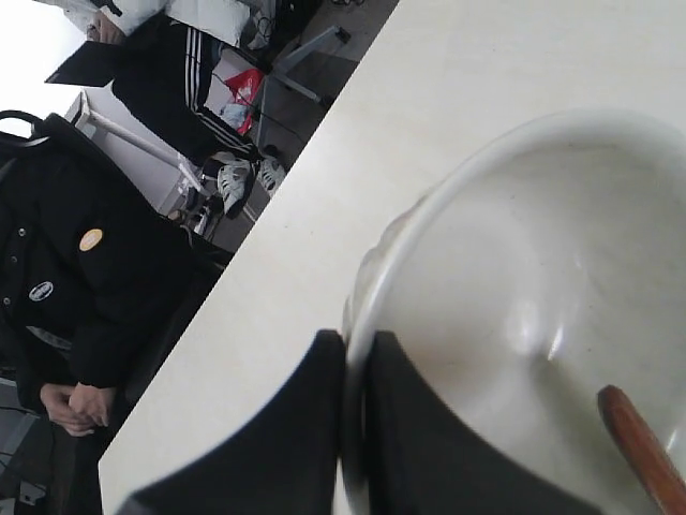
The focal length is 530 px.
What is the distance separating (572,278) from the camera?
0.17 meters

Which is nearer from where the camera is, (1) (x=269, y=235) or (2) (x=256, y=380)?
(2) (x=256, y=380)

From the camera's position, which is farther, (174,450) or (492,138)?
(174,450)

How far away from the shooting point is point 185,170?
2838 mm

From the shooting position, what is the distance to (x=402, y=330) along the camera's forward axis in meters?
0.16

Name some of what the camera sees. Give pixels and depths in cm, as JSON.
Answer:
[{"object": "cream bowl", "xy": [536, 279], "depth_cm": 16.7}]

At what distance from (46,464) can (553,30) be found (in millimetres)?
3175

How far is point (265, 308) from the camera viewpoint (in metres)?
0.55

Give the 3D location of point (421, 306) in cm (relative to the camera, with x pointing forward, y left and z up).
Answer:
(15.7, -2.4, -2.1)

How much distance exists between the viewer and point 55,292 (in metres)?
0.89

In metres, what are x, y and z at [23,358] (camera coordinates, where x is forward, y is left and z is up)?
(0.942, 0.563, -0.215)

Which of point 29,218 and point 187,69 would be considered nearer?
point 29,218

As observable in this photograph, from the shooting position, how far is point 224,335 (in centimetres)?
58.2

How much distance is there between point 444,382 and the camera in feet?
0.54

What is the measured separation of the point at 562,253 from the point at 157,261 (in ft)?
2.81

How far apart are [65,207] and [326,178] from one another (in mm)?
526

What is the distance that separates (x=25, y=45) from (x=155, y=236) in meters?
1.75

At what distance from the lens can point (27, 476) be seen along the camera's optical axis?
2.72 m
